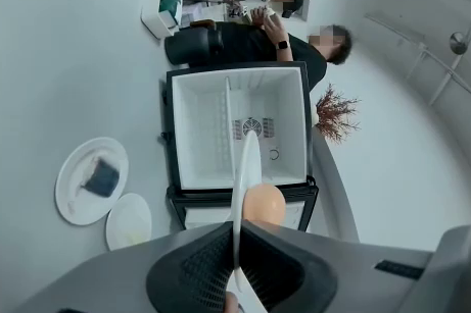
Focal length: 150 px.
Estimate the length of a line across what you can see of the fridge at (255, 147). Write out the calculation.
Actual size ≈ 46.8 cm
Endpoints: (168, 156), (310, 142)
Size in the image = √((310 − 168)² + (156 − 142)²) = 143 px
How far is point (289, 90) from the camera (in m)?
0.53
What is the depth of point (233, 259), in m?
0.10
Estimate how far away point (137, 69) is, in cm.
35.3
